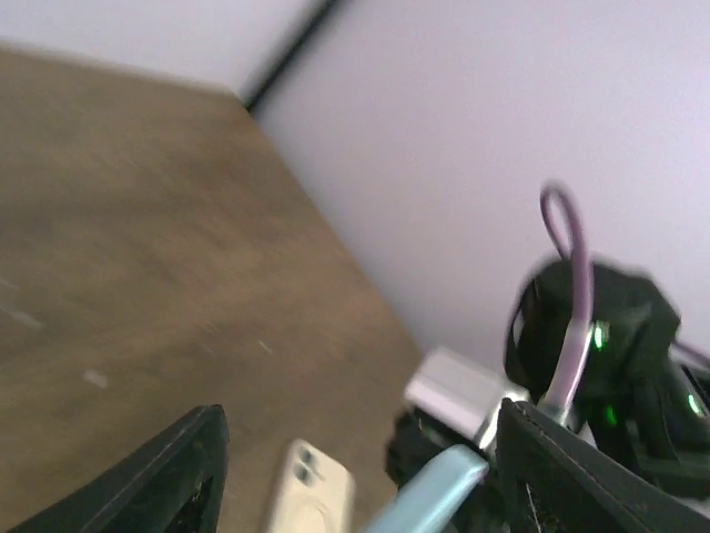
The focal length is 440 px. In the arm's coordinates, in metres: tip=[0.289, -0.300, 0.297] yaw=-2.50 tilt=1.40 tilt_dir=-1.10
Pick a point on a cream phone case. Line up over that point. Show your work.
Cream phone case: pixel (314, 496)
Going straight down, the gripper lands: below the image
Gap right in the image ≈ 0.192 m
Gap up in the image ≈ 0.127 m
Image right, in the arm's axes = (cos(yaw), sin(yaw)) = (cos(-2.50), sin(-2.50)) = (-0.801, -0.598)
Image up, in the arm's axes = (-sin(yaw), cos(yaw)) = (0.598, -0.801)
Move = gap right × image right + gap up × image up = 0.192 × (-0.801, -0.598) + 0.127 × (0.598, -0.801) = (-0.078, -0.217) m
Target = tip + move = (0.289, -0.300) + (-0.078, -0.217) = (0.211, -0.517) m
Distance to move = √((-0.078)² + (-0.217)²) = 0.231 m
Lined up already (within 0.02 m)? 0.231 ≥ 0.02, so no
